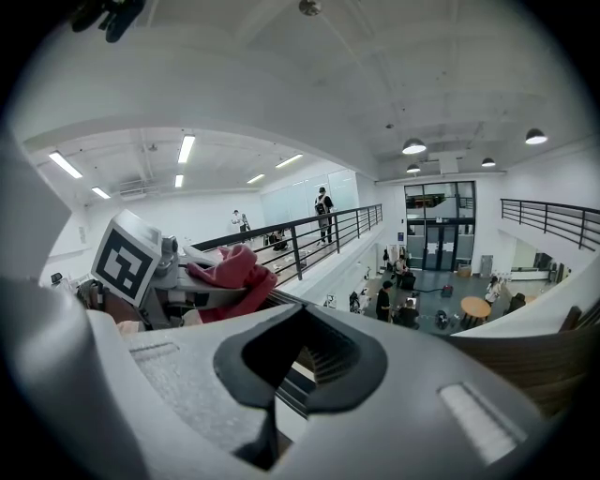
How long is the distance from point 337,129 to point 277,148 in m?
2.78

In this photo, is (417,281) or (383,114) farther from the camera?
(417,281)

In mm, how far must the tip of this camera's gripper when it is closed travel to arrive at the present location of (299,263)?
1957

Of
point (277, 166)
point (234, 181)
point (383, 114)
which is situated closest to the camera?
point (383, 114)

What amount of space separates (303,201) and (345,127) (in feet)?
10.59

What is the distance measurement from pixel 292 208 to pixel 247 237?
4.88 m

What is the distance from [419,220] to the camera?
5780 millimetres

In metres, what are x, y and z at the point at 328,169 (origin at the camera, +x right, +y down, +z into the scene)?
(0.834, -2.430, 4.807)

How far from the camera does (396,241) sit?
6.45 metres

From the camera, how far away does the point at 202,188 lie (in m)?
5.11

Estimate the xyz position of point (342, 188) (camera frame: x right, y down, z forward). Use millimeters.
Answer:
(1257, -1606, 4577)

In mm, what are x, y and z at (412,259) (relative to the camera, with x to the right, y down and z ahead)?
(5565, 1193, 6268)

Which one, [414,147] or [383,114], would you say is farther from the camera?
[383,114]

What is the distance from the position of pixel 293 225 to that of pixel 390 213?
247.37 inches

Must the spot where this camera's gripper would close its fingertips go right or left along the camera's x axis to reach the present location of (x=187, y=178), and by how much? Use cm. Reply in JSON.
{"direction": "left", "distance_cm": 484.1}

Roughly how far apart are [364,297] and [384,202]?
4.71 meters

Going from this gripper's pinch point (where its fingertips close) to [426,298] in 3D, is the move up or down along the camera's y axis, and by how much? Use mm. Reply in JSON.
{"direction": "down", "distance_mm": 2279}

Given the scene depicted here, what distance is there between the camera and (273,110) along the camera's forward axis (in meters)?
1.42

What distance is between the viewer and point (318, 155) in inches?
96.59

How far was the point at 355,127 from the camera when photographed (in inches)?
137.98

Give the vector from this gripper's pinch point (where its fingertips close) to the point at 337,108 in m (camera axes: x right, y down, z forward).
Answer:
(0.784, -3.129, 2.561)

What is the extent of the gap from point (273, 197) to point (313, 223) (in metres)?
2.58

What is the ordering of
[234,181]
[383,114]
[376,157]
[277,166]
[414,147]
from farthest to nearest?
[234,181]
[376,157]
[277,166]
[383,114]
[414,147]

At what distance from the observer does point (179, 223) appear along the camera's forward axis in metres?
4.80

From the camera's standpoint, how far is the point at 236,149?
4107mm

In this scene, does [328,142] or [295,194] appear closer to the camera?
[328,142]

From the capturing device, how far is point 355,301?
3.62 m
